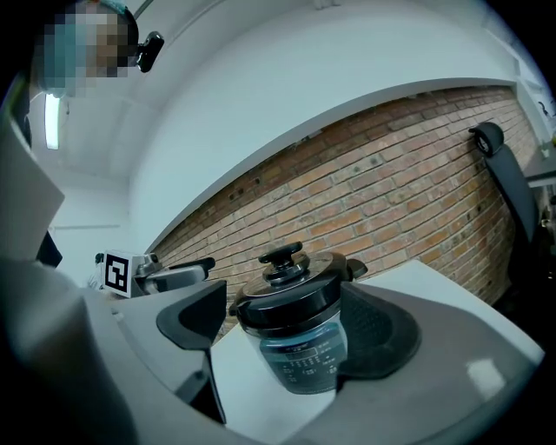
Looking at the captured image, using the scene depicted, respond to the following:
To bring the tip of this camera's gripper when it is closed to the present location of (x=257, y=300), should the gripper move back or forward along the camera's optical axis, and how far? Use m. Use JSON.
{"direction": "forward", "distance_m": 0.077}

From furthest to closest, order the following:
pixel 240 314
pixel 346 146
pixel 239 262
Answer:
pixel 239 262
pixel 346 146
pixel 240 314

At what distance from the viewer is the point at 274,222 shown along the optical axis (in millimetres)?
639

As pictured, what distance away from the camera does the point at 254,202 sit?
0.681 metres

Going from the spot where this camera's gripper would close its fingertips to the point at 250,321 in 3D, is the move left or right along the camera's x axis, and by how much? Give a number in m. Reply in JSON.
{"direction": "left", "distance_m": 0.036}

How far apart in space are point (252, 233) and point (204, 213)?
0.427 meters

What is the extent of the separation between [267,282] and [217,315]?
192mm

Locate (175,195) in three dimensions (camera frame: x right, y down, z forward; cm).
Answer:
(-75.5, -17.3, 79.1)

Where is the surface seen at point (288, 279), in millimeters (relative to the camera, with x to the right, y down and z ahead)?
(16, 109, 223)

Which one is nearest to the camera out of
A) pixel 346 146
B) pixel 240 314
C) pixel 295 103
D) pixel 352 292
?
pixel 352 292

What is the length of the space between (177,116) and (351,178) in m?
1.554

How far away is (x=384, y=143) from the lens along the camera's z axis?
0.434 meters

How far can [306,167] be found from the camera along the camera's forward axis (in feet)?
1.884

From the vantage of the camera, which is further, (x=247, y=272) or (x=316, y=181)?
(x=247, y=272)

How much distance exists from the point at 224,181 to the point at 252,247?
0.381 meters

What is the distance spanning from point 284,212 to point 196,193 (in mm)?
518

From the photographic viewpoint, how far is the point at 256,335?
15.2 cm

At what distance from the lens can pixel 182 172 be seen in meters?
0.749

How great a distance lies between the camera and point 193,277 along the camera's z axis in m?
0.166

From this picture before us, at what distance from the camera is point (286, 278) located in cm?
22.8

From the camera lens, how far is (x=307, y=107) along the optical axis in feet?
1.396

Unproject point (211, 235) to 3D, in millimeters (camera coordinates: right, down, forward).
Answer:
(-458, 107, 819)

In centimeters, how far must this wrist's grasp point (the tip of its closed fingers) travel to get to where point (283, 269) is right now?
14.2

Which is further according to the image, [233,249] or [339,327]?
[233,249]

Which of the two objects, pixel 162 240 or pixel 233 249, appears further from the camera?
pixel 162 240

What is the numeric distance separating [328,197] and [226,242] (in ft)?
2.061

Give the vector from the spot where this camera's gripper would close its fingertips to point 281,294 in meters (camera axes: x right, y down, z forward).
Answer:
(0.009, 0.057, 0.071)
